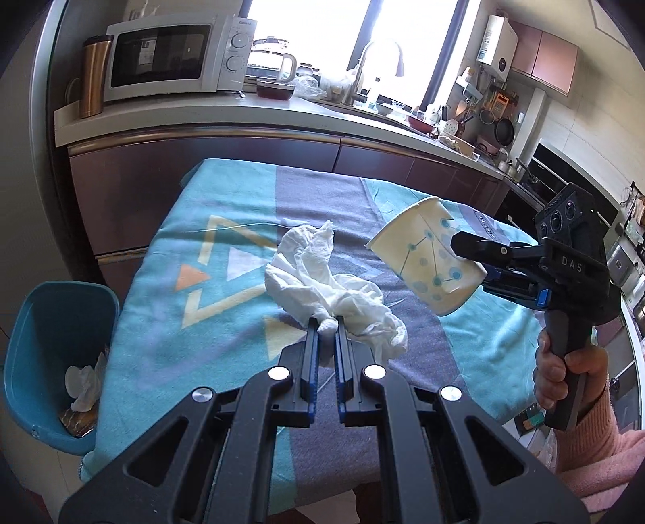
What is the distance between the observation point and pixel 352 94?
1008mm

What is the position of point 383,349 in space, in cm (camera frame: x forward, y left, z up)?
(12.4, -3.2, -4.7)

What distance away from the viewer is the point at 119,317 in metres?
0.148

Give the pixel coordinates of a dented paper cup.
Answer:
(427,262)

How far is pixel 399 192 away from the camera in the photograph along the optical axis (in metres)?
0.473

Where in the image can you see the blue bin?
[40,323]

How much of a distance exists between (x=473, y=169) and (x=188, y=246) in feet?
4.416

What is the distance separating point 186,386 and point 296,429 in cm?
7.8

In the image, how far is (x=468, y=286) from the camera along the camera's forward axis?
0.152m

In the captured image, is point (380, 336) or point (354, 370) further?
point (380, 336)

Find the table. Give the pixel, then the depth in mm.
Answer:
[169,282], 186 mm

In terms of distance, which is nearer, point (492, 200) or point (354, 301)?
point (354, 301)

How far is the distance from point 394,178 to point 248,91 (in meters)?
0.614

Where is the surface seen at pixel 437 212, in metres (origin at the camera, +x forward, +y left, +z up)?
(0.183, -0.091, 0.039)

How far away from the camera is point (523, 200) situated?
1.235m

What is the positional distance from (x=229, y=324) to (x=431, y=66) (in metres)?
2.008

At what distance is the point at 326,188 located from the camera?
40.2 centimetres

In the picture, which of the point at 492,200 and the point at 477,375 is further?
the point at 492,200

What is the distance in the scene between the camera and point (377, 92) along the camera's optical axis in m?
1.121

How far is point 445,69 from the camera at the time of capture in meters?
1.270
